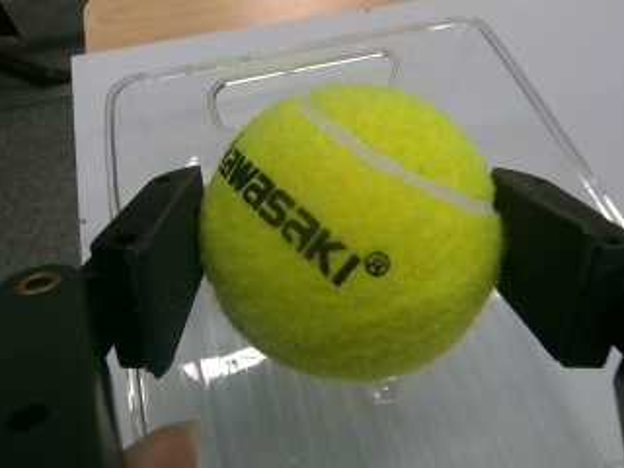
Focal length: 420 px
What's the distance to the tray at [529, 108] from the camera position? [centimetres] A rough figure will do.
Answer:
26cm
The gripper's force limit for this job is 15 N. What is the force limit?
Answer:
The force limit is 15 N.
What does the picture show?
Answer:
A black gripper holds a yellow-green tennis ball above a clear plastic tray.
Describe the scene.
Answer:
A yellow-green tennis ball with black Kawasaki lettering sits between two black gripper jaws. Below it is a clear plastic tray on a white surface, with a wood-toned surface behind. A fingertip shows at the bottom edge, and grey flooring is visible at the upper left.
